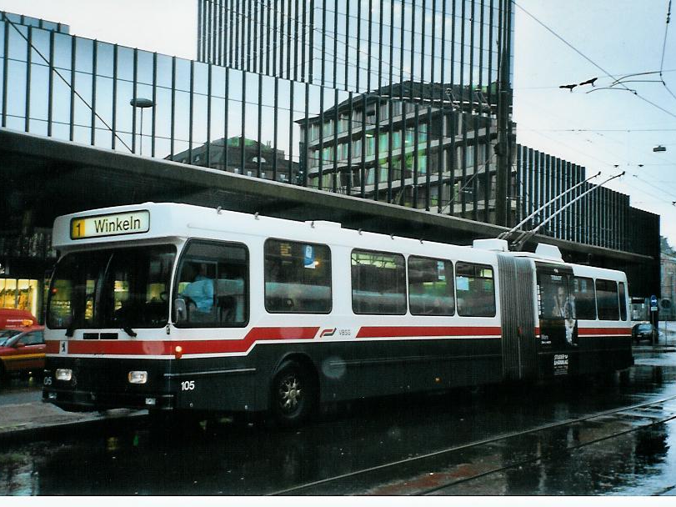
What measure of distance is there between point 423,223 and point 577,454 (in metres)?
14.5

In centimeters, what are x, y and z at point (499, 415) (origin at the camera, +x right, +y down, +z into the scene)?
(264, 264, 1283)

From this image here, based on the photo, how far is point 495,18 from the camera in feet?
107

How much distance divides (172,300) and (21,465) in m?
2.39

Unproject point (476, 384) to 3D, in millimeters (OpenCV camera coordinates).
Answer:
(2547, 2417, 14491)

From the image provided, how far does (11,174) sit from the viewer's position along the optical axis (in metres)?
13.9

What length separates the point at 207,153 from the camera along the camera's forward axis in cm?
3638

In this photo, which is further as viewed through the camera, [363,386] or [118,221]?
[363,386]

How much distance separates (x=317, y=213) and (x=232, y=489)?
14.1 meters

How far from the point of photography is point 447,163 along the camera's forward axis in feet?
158

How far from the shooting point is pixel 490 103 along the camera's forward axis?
142 feet

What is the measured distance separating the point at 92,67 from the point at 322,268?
81.0ft

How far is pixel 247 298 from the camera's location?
10110 mm

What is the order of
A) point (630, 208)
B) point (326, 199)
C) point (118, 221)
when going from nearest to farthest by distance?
point (118, 221), point (630, 208), point (326, 199)

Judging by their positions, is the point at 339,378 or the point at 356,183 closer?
the point at 339,378

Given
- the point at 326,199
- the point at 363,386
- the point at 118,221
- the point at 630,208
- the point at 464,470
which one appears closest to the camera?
the point at 464,470

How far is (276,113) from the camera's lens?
4069cm

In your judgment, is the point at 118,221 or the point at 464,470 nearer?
the point at 464,470

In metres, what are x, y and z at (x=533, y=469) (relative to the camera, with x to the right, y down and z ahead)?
(2.12, 2.33, 8.52)

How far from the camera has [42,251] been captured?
42.1 feet

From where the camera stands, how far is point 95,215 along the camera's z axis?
32.9ft

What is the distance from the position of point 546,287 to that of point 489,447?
7.51 metres

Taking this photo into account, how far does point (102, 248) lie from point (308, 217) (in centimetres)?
1199
